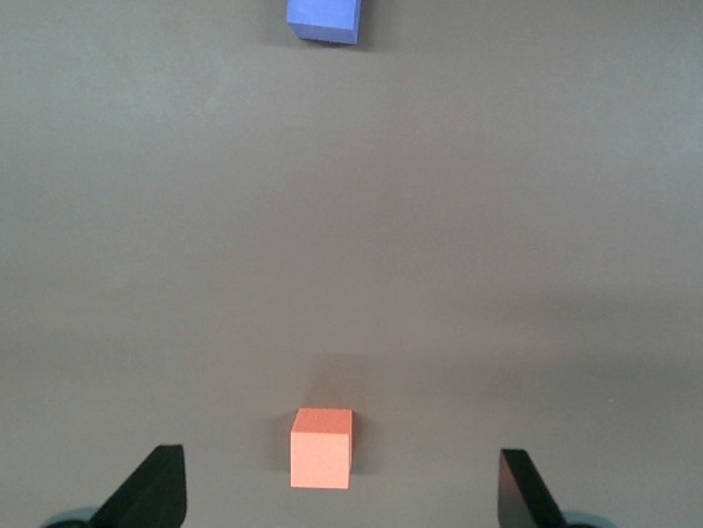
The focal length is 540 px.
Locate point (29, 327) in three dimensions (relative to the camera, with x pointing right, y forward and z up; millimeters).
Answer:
(-350, 597, -69)

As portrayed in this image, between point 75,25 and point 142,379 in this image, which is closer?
point 75,25

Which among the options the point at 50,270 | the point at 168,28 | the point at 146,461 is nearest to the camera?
the point at 146,461

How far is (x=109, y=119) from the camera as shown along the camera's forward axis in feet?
1.82

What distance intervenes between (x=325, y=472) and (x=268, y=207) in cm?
27.9

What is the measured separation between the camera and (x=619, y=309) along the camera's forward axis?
55.8 cm

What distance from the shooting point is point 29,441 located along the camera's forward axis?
24.47 inches

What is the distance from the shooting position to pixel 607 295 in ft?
1.83

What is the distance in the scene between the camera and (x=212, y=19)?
1.742 feet

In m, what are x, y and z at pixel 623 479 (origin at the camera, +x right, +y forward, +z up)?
(0.314, 0.593, -0.249)

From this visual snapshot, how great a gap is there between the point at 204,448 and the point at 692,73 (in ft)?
2.15

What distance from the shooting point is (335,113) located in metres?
0.54

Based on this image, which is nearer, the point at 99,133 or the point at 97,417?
the point at 99,133

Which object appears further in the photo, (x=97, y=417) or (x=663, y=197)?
(x=97, y=417)

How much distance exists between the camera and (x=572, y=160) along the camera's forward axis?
21.03 inches

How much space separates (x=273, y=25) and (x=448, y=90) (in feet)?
0.60

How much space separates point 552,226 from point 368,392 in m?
0.27

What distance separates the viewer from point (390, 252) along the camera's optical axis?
0.56m

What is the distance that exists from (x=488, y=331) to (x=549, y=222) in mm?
132

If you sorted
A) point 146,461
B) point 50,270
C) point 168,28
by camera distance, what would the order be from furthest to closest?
point 50,270 → point 168,28 → point 146,461

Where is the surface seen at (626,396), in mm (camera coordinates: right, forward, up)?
(307, 575, -148)

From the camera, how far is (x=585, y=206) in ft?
1.78

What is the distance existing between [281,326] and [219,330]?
6.8 cm
